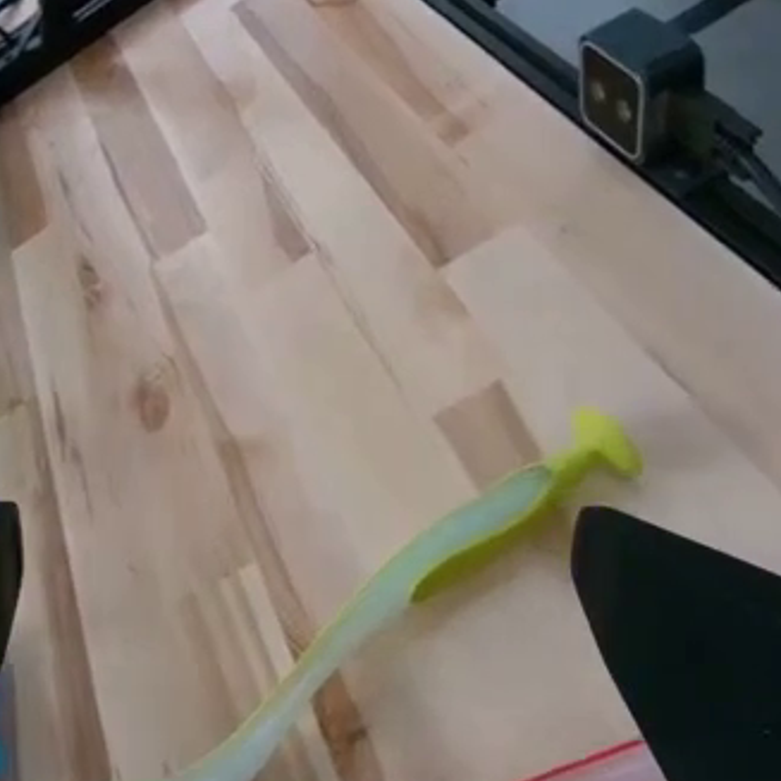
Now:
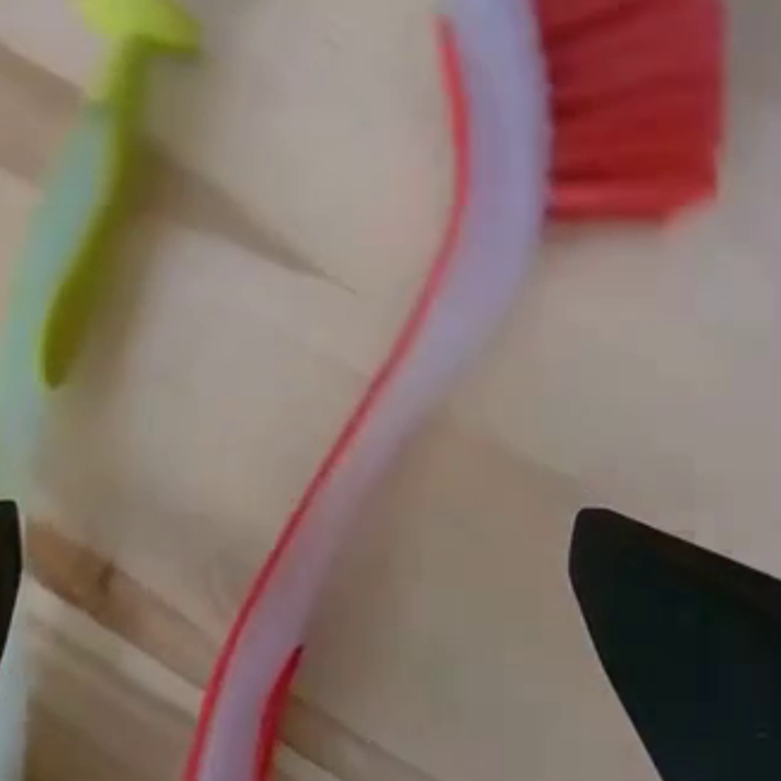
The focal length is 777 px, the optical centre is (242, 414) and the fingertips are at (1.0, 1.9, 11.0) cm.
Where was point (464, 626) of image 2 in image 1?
out of view
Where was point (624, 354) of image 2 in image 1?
out of view
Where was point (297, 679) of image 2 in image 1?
out of view
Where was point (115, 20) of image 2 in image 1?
[589, 435]
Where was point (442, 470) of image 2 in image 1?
out of view
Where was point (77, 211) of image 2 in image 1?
[496, 519]
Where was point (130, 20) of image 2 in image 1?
[598, 440]
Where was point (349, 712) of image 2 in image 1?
out of view
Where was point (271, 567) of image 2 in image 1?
out of view
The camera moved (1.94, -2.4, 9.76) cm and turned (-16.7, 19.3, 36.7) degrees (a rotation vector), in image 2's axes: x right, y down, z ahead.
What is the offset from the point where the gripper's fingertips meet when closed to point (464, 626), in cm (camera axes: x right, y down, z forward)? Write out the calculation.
In image 1: out of view, so can't triangulate
Estimated depth ≈ 17.5 cm
Right of the camera = (x - centre x) · depth / focal length = (464 - 242) · 17.5 / 777 = 5.0 cm
Down from the camera = (y - centre y) · depth / focal length = (626 - 414) · 17.5 / 777 = 4.8 cm
Offset = (right, down, depth) - fingertips = (5.0, 4.8, 17.5) - (1.0, 1.9, 11.0) = (4.0, 2.9, 6.5) cm
Between the fingers? no
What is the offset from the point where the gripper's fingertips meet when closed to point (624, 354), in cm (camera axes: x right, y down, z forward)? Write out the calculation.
In image 1: out of view, so can't triangulate
Estimated depth ≈ 16.6 cm
Right of the camera = (x - centre x) · depth / focal length = (624 - 242) · 16.6 / 777 = 8.2 cm
Down from the camera = (y - centre y) · depth / focal length = (354 - 414) · 16.6 / 777 = -1.3 cm
Offset = (right, down, depth) - fingertips = (8.2, -1.3, 16.6) - (1.0, 1.9, 11.0) = (7.2, -3.2, 5.6) cm
Between the fingers? no
